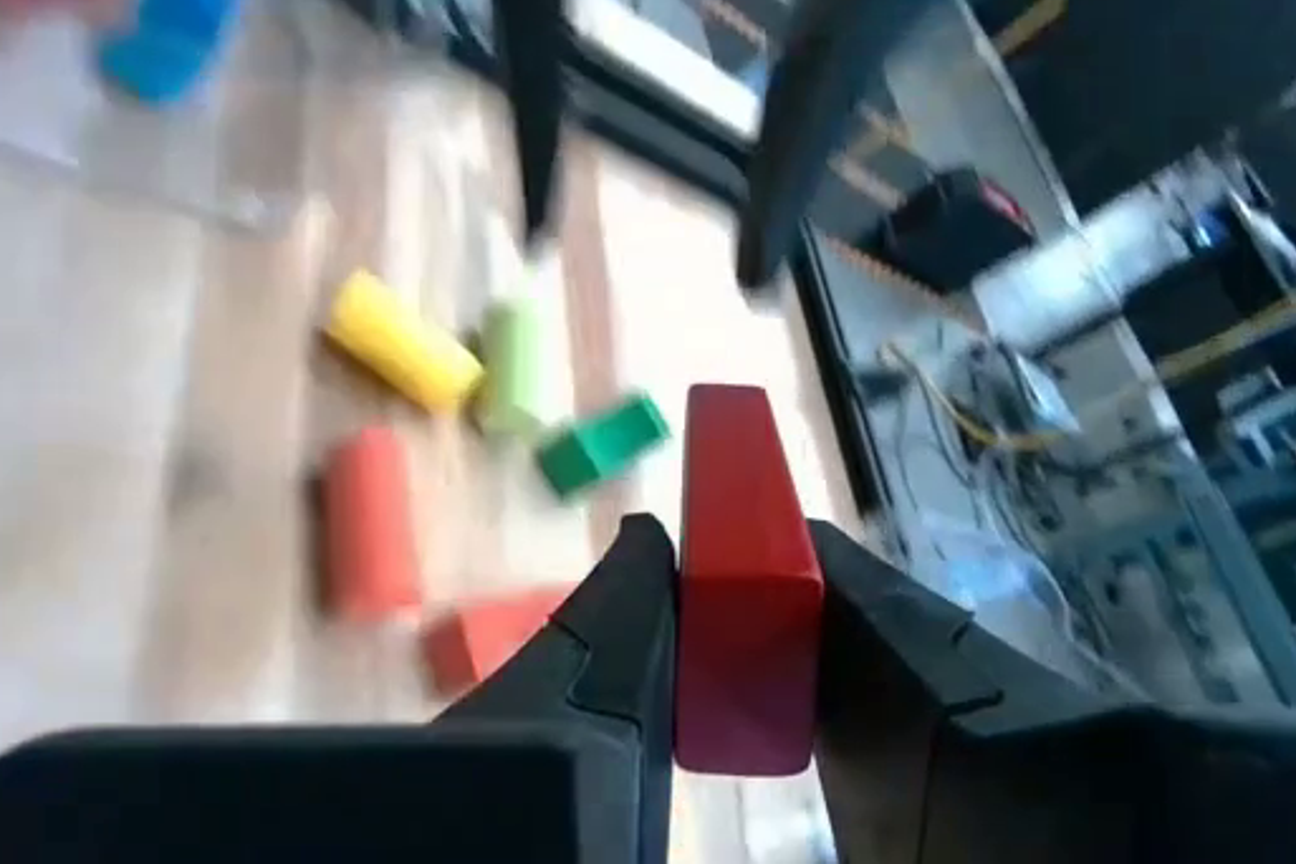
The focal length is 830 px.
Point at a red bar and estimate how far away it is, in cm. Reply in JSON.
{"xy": [749, 577], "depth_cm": 8.8}
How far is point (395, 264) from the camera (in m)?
0.379
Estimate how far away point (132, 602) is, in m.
0.248
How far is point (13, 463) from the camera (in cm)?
24.3
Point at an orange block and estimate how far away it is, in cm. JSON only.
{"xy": [483, 632], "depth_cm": 29.0}
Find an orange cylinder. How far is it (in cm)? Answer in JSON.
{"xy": [372, 557], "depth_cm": 28.4}
